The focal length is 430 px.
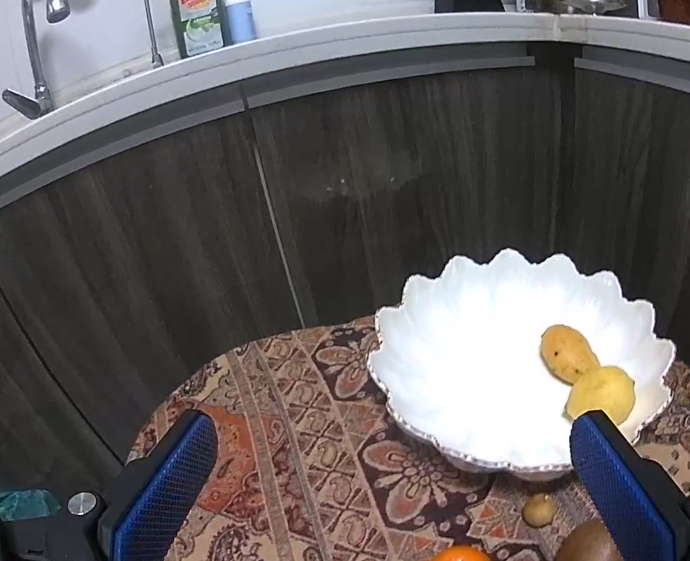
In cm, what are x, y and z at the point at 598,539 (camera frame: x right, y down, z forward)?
(16.2, 17.2, 20.8)

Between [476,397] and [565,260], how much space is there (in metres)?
0.19

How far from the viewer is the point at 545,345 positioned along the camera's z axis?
387 millimetres

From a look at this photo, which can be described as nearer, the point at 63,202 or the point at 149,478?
the point at 149,478

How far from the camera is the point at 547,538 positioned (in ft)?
0.84

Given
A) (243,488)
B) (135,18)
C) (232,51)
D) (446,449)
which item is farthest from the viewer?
(135,18)

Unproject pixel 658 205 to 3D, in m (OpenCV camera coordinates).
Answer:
(0.385, -0.098, 0.425)

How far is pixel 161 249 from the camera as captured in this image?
0.50 meters

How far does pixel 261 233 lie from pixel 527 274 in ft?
1.06

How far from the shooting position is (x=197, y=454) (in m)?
0.10

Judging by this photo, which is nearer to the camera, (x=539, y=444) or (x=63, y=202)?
(x=539, y=444)

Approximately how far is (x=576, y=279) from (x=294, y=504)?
1.216 feet

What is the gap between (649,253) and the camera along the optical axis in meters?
0.46

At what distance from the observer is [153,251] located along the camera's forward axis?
498 mm

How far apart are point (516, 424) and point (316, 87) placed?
41.3 cm

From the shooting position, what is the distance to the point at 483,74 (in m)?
0.50

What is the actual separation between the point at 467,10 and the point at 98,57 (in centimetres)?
86.9

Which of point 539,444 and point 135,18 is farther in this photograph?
point 135,18

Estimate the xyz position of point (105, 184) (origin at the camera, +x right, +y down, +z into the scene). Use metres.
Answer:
(-0.283, -0.111, 0.439)

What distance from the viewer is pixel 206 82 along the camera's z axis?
405mm

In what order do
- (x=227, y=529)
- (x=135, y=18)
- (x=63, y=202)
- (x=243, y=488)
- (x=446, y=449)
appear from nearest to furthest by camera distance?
(x=446, y=449) < (x=227, y=529) < (x=243, y=488) < (x=63, y=202) < (x=135, y=18)

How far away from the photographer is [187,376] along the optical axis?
598 mm

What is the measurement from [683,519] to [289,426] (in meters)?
0.38
